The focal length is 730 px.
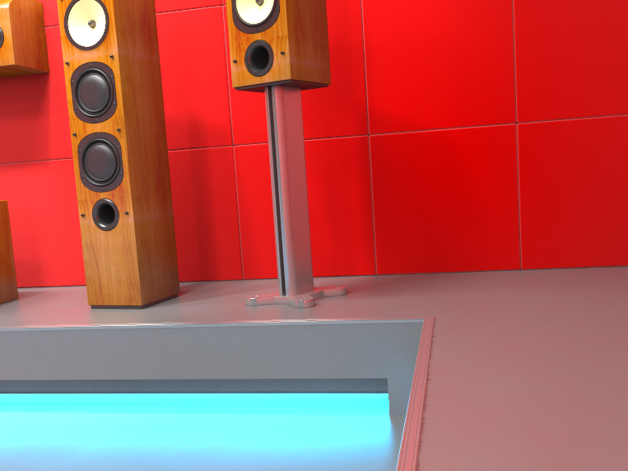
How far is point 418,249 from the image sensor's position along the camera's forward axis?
260 centimetres

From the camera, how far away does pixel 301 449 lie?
167 cm

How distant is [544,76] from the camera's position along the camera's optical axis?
8.10ft

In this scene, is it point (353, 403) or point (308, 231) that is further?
point (308, 231)

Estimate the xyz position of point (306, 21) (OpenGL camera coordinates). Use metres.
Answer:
(-0.02, 0.61, -2.11)

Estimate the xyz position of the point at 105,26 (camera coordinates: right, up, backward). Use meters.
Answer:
(-0.62, 0.62, -2.16)

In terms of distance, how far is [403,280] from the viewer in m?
2.48

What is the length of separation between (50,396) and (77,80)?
98 cm

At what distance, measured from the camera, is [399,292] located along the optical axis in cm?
224

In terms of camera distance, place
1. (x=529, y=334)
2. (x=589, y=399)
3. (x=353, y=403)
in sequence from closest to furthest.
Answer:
(x=589, y=399) < (x=529, y=334) < (x=353, y=403)

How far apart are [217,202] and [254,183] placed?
0.53 feet

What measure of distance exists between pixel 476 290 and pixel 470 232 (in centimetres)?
40

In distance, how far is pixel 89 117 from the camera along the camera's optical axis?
87.5 inches

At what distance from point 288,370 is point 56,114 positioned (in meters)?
1.53

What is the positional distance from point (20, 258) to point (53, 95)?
0.66 metres

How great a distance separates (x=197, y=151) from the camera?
2716mm

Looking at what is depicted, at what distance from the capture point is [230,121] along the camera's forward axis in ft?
8.79

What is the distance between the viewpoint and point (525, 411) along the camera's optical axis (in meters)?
1.11

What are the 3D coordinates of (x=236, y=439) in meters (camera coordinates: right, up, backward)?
(-0.19, -0.50, -1.76)

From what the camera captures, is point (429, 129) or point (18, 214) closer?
point (429, 129)

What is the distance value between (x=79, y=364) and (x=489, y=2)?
1.74 meters

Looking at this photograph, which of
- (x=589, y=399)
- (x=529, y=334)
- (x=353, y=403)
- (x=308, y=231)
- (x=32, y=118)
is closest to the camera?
(x=589, y=399)

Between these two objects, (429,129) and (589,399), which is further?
(429,129)
